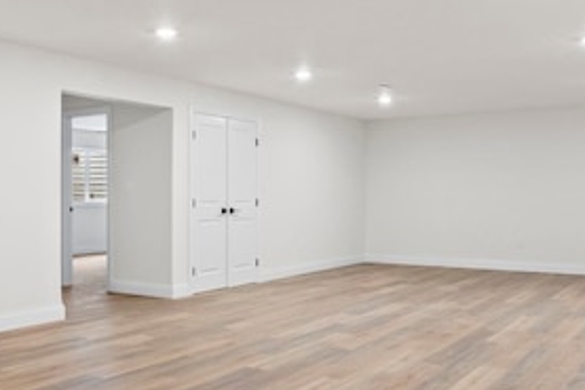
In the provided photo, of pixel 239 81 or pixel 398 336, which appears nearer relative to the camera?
pixel 398 336

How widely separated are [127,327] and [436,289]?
3.80 meters

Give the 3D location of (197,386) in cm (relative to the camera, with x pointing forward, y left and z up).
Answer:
(387, 56, -113)

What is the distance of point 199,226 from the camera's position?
754cm

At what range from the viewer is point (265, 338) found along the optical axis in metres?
5.17

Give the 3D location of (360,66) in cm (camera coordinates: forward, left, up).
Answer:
(652, -66, 127)

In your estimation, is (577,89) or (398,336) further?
(577,89)

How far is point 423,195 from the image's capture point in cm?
1051

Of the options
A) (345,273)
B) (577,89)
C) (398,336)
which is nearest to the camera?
(398,336)

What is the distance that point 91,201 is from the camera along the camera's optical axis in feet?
40.0

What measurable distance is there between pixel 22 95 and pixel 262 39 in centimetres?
212

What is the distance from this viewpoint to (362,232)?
11052 mm

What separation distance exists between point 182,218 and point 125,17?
303 cm

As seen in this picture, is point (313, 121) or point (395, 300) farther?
point (313, 121)

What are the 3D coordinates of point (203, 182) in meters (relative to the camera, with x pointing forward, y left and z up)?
(7.60, 1.03, 0.15)

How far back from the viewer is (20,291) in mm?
5553

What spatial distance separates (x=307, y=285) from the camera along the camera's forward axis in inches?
322

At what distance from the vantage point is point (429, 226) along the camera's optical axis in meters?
10.5

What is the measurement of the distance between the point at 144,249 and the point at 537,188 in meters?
5.70

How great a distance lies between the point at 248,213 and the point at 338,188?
7.91 ft

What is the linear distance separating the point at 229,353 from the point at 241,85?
3.81 m

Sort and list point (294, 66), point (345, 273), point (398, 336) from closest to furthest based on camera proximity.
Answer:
point (398, 336) → point (294, 66) → point (345, 273)

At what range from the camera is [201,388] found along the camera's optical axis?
3.83 meters
